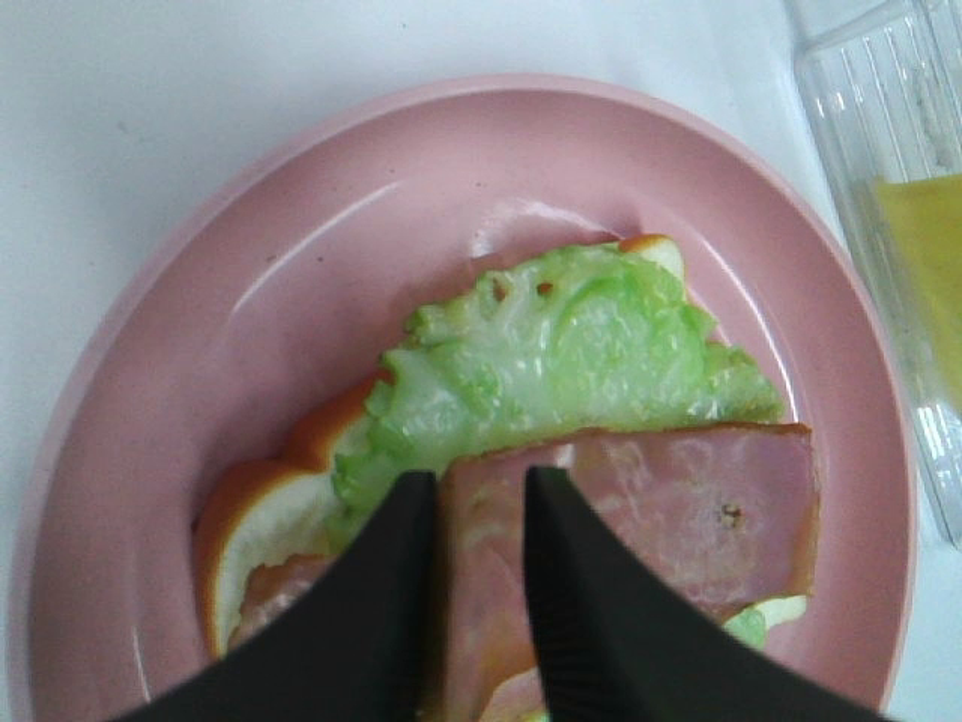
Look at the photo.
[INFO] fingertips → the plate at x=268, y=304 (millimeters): 65
